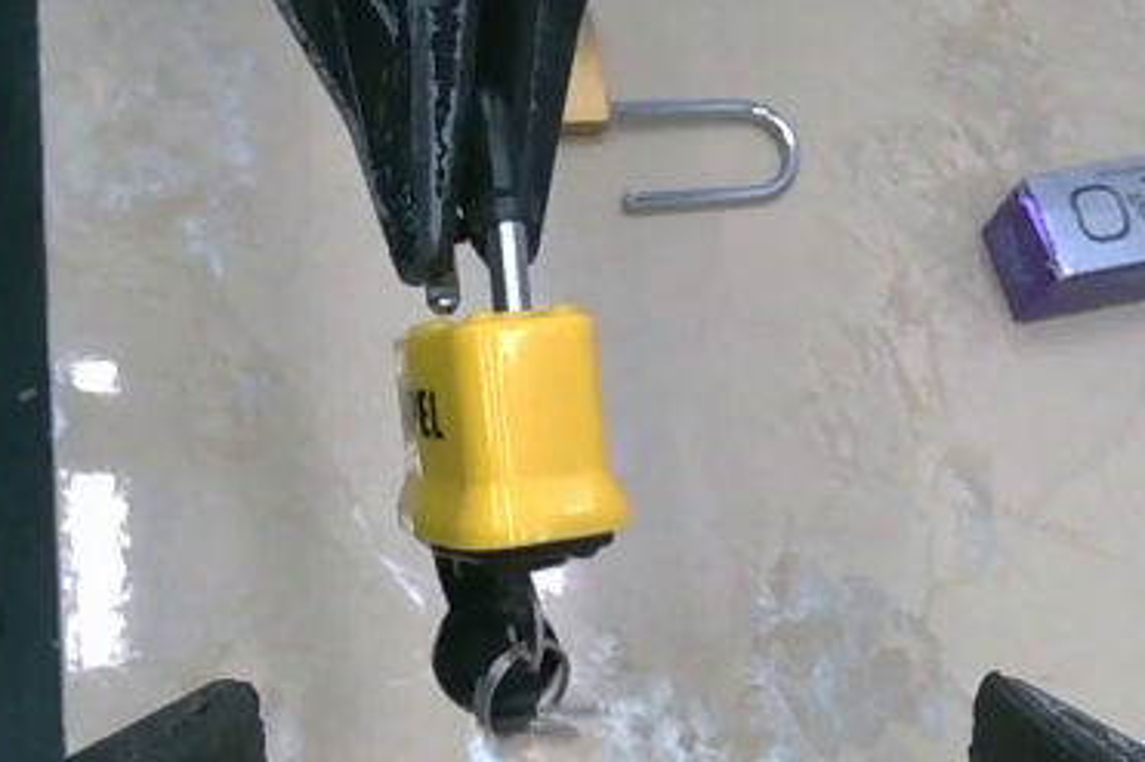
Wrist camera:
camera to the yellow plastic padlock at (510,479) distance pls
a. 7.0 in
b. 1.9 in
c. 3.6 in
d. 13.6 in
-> a
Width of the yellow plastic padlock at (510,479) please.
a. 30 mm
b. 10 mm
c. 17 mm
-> a
